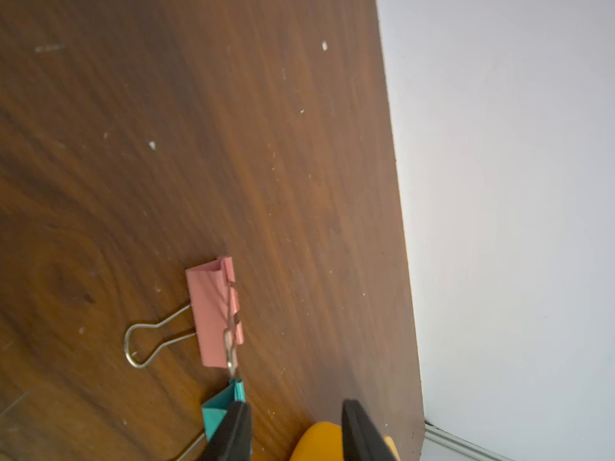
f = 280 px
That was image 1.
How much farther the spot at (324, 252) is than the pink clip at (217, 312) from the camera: 11.8 cm.
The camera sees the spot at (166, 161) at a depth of 13.2 cm.
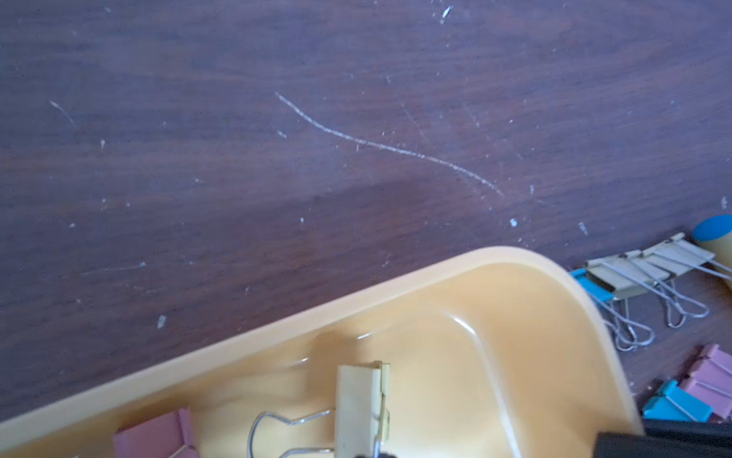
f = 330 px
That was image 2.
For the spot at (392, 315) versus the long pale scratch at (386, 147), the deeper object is the long pale scratch at (386, 147).
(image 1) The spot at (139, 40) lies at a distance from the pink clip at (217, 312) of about 12.2 cm.
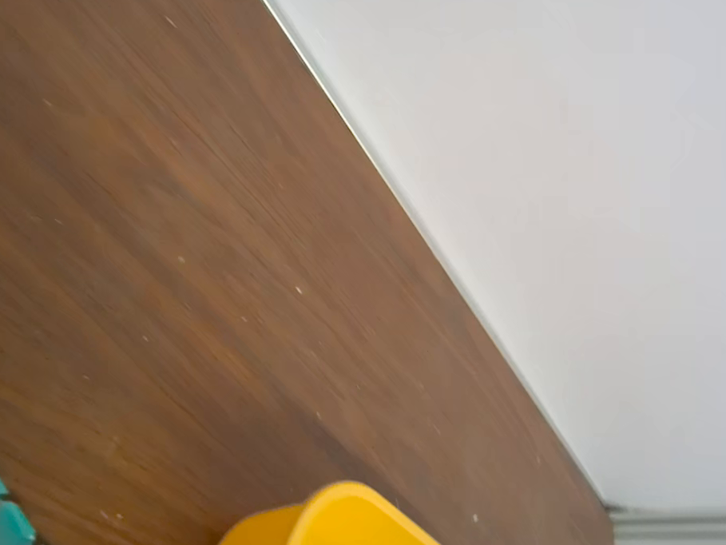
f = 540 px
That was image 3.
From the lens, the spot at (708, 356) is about 57.2 cm away.
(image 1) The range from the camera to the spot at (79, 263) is 10.4 cm.
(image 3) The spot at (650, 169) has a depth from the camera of 45.7 cm.
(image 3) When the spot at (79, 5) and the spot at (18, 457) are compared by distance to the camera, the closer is the spot at (18, 457).
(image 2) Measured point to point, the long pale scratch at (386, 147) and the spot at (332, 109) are 3.4 cm apart.
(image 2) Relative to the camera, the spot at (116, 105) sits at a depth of 15.5 cm.
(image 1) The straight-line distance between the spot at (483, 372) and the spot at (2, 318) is 72.1 cm.
